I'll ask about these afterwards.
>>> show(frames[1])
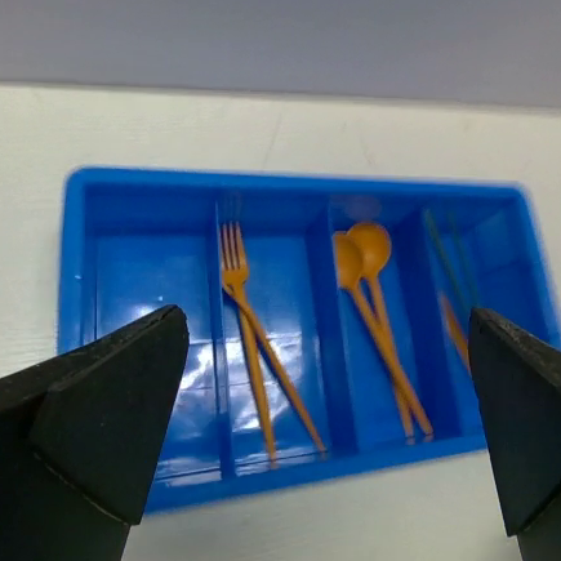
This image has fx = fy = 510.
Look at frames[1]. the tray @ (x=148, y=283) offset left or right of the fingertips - Left by 139 mm.
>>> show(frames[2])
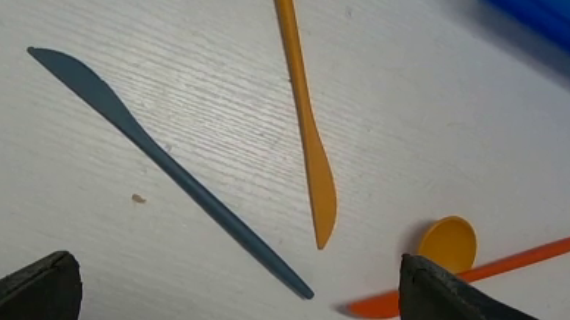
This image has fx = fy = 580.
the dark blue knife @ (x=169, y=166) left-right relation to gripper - Left.
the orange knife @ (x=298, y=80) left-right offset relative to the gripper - Right by 26 mm.
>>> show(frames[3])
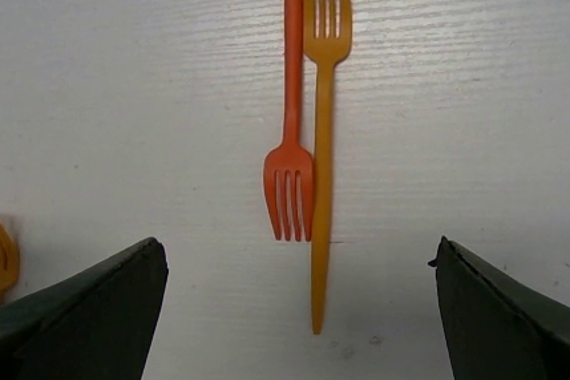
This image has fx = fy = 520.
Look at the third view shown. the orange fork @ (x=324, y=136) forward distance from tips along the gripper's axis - 95 mm.
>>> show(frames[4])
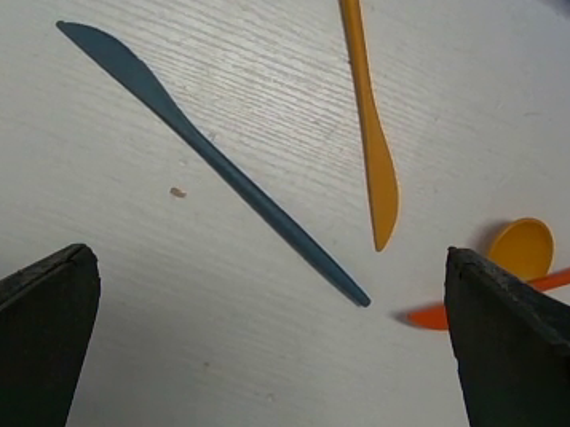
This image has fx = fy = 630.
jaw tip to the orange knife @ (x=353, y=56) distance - 172 mm.
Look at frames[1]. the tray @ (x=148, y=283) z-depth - 373 mm.
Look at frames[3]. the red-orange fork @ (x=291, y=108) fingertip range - 111 mm.
